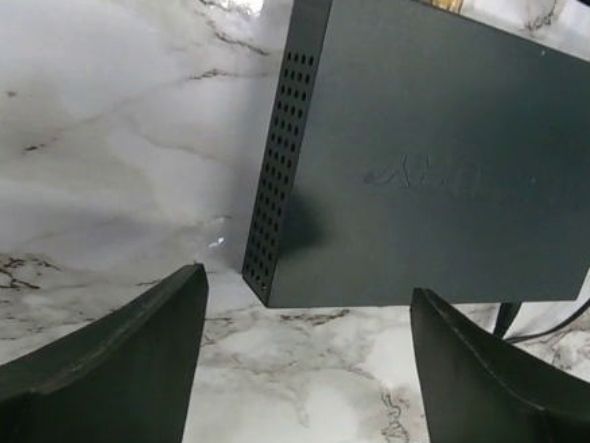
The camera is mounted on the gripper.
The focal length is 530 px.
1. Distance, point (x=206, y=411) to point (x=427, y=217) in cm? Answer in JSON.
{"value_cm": 11.0}
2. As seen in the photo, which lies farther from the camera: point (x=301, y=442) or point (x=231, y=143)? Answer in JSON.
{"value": "point (x=301, y=442)"}
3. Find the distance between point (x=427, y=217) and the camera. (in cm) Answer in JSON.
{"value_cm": 18.0}
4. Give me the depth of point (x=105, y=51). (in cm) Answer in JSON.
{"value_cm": 14.6}
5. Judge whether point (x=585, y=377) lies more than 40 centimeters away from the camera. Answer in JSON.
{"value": false}
